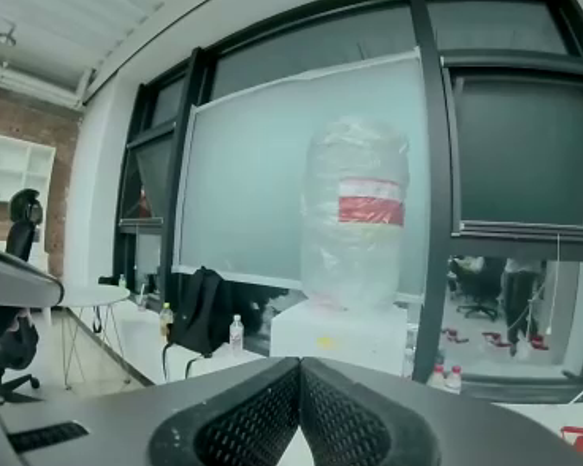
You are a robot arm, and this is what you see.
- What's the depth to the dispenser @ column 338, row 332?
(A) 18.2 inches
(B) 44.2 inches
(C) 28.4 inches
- (A)
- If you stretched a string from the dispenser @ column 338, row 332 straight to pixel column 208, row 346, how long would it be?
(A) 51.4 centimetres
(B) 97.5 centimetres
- (B)
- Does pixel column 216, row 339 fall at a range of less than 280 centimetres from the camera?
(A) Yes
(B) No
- (A)
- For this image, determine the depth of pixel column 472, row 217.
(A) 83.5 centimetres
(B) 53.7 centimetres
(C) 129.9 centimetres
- (A)
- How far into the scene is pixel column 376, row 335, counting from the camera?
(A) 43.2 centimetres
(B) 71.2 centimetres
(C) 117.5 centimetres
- (A)
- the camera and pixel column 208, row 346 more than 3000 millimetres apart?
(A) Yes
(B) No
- (B)
